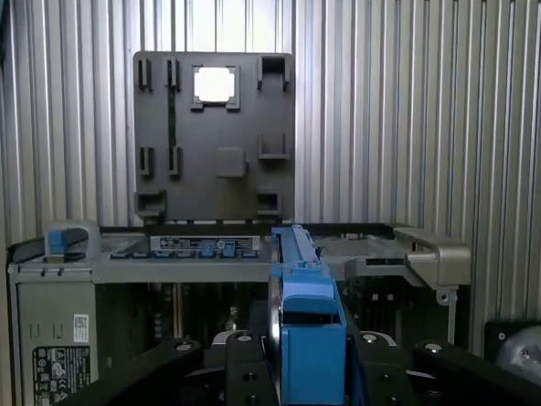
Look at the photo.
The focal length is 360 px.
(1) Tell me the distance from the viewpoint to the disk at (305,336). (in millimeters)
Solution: ~114 mm.
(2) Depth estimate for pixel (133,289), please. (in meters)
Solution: ~0.413 m.
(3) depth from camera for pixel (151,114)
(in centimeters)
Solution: ~46.5 cm.
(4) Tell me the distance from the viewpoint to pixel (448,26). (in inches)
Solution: ~19.2 in.
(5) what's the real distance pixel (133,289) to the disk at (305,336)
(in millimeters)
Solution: ~348 mm.
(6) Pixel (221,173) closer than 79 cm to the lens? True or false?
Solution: True.
